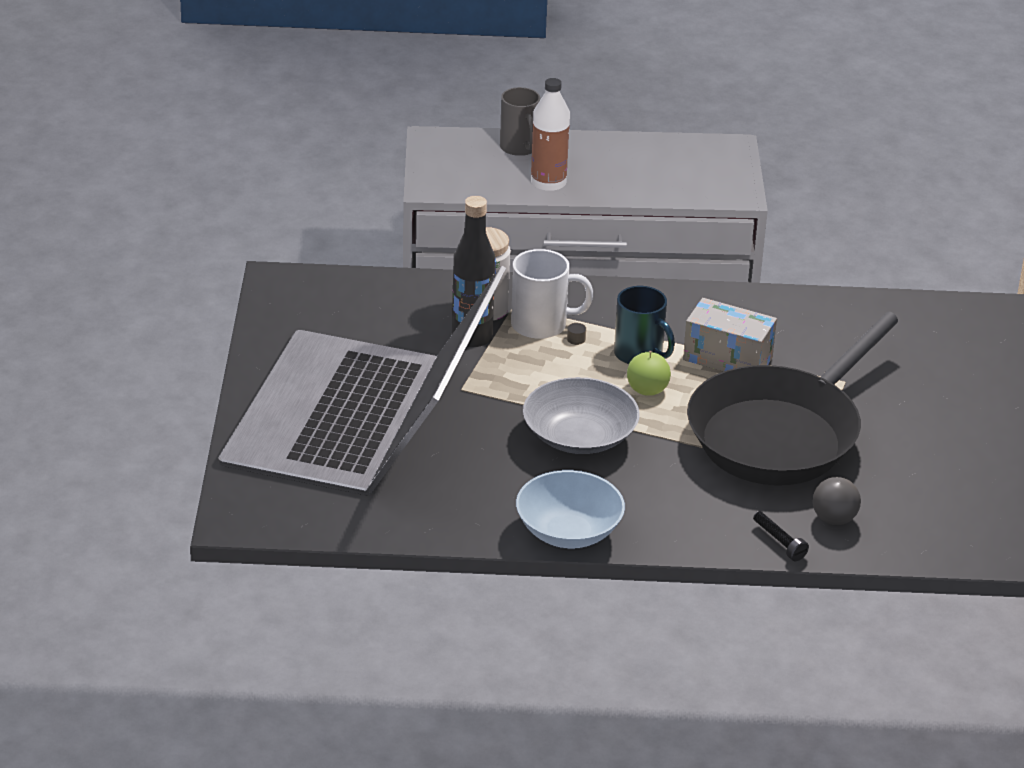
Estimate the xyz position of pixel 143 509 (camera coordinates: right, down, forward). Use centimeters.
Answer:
(-67.4, 22.9, 483.5)

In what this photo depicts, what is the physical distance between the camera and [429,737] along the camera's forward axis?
14.377 ft

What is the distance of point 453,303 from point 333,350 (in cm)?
18.6

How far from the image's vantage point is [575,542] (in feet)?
11.25

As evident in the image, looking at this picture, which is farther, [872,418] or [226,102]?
[226,102]

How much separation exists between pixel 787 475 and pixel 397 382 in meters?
0.57

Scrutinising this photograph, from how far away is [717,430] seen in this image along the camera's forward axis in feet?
12.08

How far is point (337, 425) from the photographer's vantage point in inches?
143.78

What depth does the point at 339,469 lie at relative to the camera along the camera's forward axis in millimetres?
3575

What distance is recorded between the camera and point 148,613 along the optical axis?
460.7 centimetres

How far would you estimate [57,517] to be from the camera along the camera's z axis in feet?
15.78

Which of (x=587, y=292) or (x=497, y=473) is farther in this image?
(x=587, y=292)

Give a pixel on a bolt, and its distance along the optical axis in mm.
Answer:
(784,538), 3474 mm

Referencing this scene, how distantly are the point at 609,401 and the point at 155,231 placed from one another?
210.7 cm

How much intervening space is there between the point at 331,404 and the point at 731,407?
562 millimetres

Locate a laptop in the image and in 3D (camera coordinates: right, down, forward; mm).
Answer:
(344, 407), at (-234, 33, 3686)

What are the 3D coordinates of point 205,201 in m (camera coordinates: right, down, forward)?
(-0.658, -0.392, 5.675)

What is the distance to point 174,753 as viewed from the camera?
4333mm
